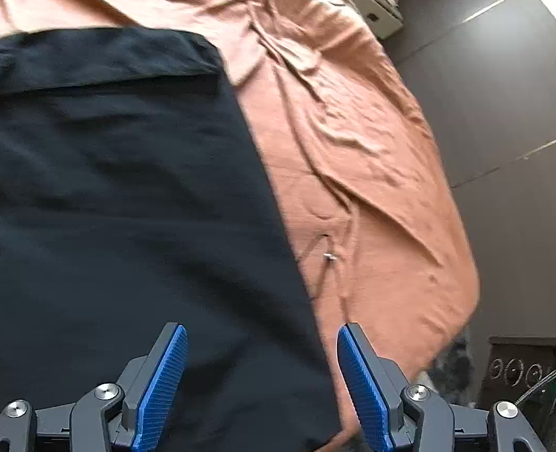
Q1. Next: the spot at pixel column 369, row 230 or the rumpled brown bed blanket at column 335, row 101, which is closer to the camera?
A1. The spot at pixel column 369, row 230, I think.

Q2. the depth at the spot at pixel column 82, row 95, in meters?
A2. The spot at pixel column 82, row 95 sits about 0.166 meters away.

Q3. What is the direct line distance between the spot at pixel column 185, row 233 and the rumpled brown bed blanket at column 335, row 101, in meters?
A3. Best guess: 0.330 meters.

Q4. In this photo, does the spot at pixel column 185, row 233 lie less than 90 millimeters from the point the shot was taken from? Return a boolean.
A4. False

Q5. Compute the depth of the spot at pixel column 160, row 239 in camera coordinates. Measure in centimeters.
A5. About 17.3 centimeters.

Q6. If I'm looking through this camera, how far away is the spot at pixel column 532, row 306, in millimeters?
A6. That's 1049 millimeters.

